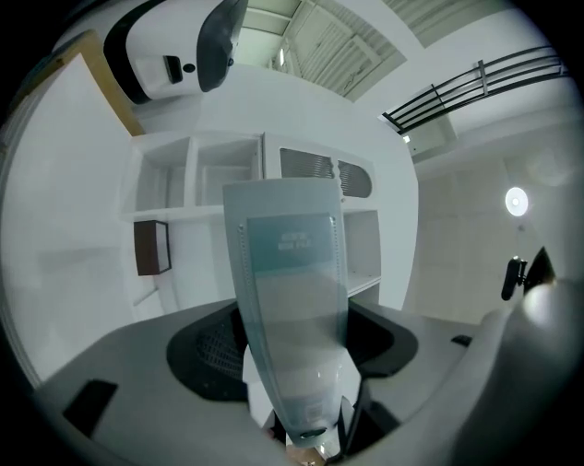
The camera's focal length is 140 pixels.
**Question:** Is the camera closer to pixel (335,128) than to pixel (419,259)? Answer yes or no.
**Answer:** yes

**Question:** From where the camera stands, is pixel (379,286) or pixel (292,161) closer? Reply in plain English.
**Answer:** Pixel (292,161) is nearer the lens.

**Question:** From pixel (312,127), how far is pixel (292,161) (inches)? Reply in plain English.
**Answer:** Estimated: 25.4 in.

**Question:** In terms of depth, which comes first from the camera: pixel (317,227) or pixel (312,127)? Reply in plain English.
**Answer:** Pixel (317,227), it seems.

